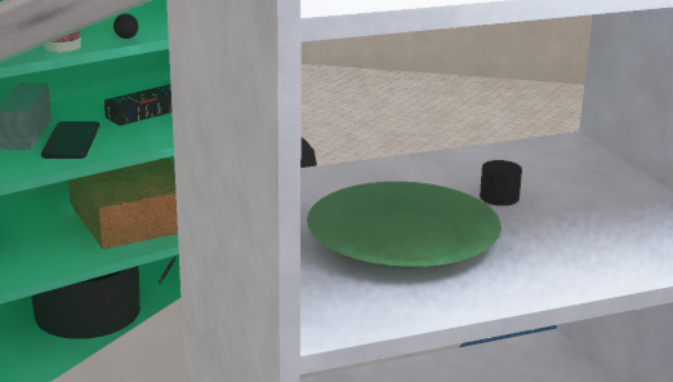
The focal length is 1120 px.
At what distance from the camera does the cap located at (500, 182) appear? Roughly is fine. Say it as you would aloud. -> three feet
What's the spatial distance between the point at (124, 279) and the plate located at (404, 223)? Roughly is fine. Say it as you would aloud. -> four feet
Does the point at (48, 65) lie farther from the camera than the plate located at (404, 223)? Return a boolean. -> true
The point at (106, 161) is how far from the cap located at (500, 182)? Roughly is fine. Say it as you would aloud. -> three feet
